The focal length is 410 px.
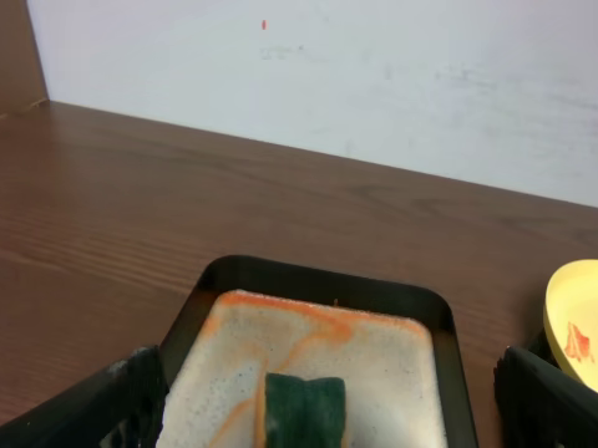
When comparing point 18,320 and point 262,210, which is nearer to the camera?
point 18,320

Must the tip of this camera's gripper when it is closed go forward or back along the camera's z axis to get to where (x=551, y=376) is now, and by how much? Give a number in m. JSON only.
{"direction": "back", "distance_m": 0.022}

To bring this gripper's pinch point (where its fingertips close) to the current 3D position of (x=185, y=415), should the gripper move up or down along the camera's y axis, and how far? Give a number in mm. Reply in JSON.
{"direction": "down", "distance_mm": 83}

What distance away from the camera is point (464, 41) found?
1.578ft

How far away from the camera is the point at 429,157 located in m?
0.569

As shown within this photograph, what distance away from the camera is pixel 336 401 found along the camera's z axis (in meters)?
0.236

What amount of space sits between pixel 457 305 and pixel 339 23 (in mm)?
368

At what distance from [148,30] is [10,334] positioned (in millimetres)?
431

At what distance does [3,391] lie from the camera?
0.262 m

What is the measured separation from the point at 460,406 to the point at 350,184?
1.075ft

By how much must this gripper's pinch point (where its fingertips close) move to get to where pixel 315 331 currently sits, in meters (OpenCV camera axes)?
(0.007, 0.050, 0.219)

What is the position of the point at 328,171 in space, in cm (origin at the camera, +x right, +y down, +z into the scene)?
(4.3, -7.5, 57.2)

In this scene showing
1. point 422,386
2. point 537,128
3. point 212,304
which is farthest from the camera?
point 537,128

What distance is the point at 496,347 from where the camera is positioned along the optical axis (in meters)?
0.322

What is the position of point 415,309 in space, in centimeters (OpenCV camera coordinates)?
(9.6, 7.0, 32.7)

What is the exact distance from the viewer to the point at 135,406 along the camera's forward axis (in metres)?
0.084

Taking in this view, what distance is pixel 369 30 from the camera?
1.634 ft

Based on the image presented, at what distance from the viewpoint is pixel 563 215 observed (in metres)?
0.527

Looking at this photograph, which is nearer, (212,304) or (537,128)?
(212,304)

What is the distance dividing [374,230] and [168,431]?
0.946ft

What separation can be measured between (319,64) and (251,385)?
41.7 centimetres

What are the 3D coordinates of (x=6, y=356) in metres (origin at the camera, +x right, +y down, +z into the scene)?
(-0.193, 0.088, 0.282)

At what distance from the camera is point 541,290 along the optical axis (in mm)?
389

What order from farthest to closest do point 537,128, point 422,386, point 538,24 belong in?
point 537,128, point 538,24, point 422,386

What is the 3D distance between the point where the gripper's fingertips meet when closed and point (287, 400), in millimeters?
155

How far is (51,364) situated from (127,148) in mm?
357
